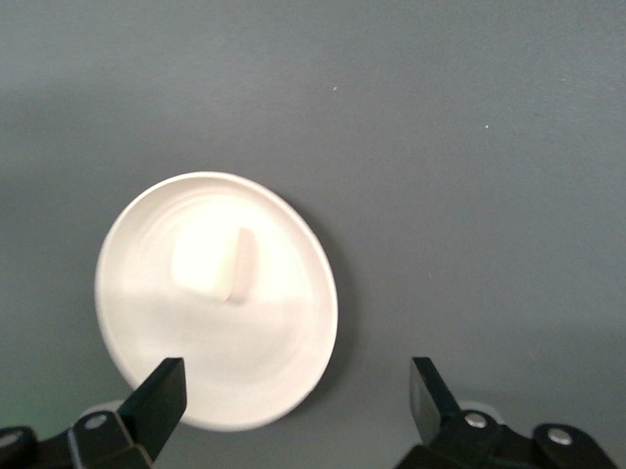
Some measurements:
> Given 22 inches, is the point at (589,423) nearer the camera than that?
Yes.
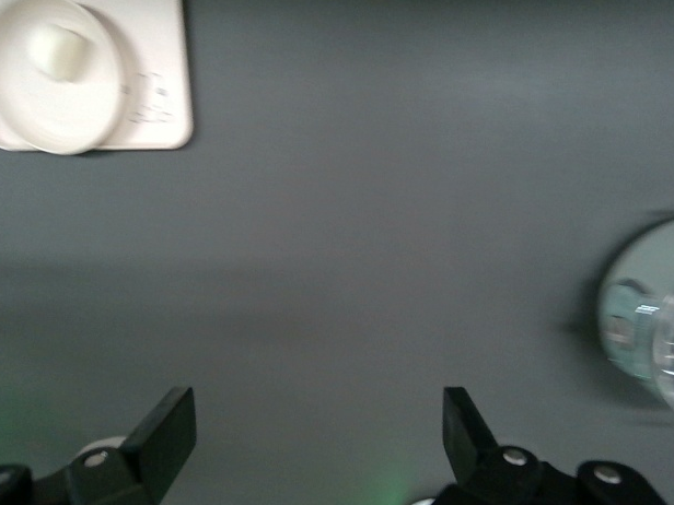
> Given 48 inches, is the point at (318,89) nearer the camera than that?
Yes.
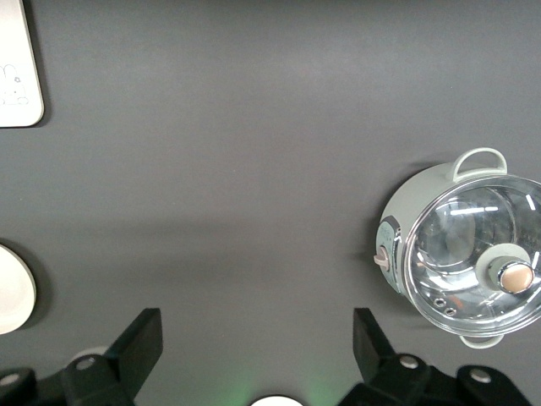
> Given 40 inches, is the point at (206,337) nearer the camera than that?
Yes.
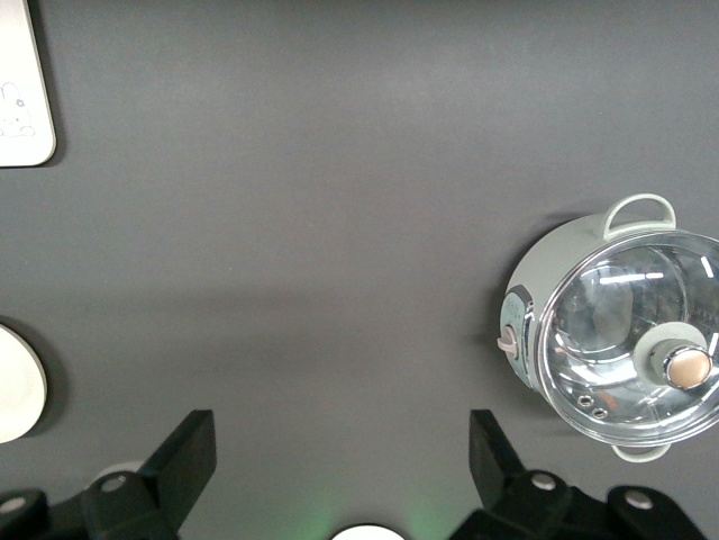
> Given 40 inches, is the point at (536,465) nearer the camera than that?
Yes.
